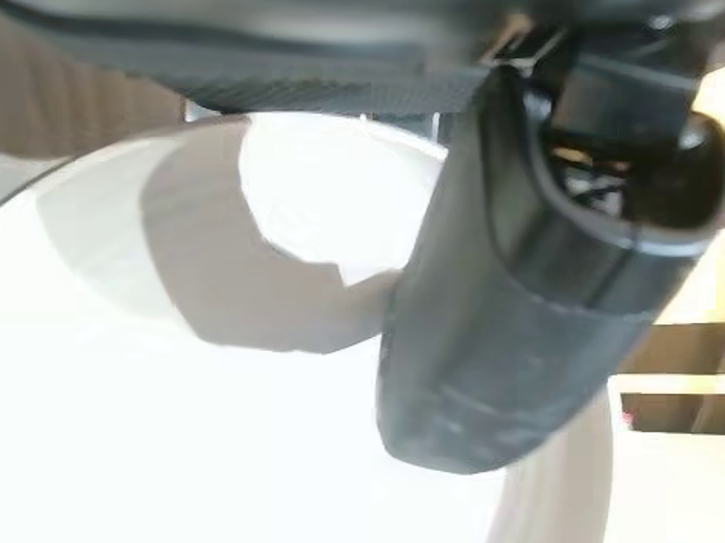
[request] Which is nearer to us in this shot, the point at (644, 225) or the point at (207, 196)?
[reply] the point at (644, 225)
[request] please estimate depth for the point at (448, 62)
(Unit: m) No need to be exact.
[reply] 0.06 metres
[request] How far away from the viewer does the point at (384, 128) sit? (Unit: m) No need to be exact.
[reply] 0.10 metres
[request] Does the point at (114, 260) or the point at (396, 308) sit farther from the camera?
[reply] the point at (114, 260)
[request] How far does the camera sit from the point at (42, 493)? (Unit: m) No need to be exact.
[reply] 0.13 metres
